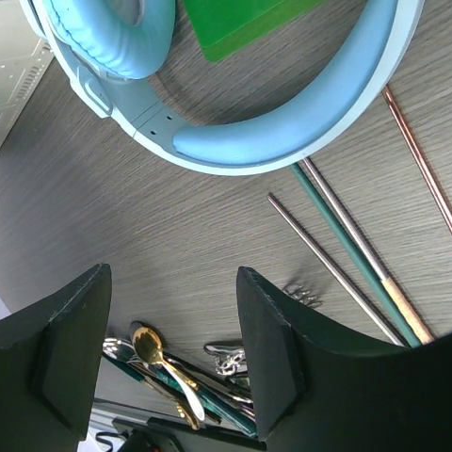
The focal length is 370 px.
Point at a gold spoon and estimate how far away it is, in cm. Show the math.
Location: (147, 344)
Endpoints: (134, 330), (200, 400)
Size in pixels = √((200 − 134)² + (400 − 330)²) = 96 px
True size ≈ 11.6 cm
Depth = focal length × true size ÷ size in pixels = 370 × 11.6 ÷ 96 = 44.7 cm
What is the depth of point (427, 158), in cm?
19.7
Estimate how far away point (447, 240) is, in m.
0.209
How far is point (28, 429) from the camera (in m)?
0.072
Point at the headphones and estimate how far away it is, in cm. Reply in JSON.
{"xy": [107, 46], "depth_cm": 19.6}
